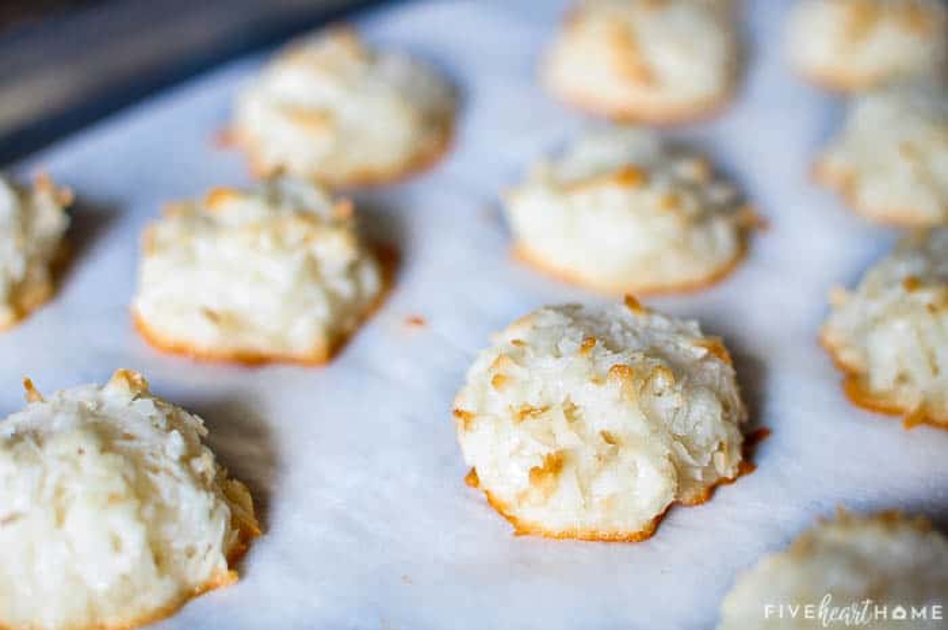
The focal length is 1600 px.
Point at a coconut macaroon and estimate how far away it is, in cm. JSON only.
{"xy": [600, 420], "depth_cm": 24.4}
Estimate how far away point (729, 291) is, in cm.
29.1
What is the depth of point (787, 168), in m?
0.323
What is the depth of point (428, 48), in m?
0.363
